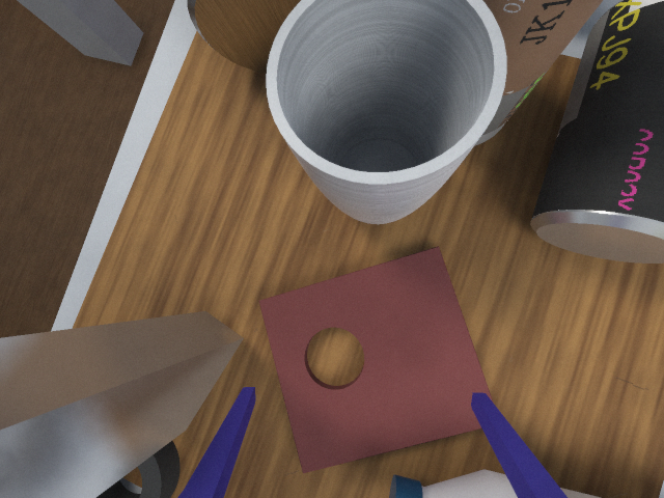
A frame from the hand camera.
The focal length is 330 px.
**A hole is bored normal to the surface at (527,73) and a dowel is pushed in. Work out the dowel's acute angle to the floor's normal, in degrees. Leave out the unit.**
90

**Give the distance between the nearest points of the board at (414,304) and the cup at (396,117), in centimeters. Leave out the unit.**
2.2

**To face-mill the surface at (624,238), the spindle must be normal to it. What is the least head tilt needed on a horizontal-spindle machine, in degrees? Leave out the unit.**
0

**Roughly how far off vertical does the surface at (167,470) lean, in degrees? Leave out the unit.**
0

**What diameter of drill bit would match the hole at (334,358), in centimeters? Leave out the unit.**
3.7

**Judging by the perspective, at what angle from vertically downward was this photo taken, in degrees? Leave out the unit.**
10

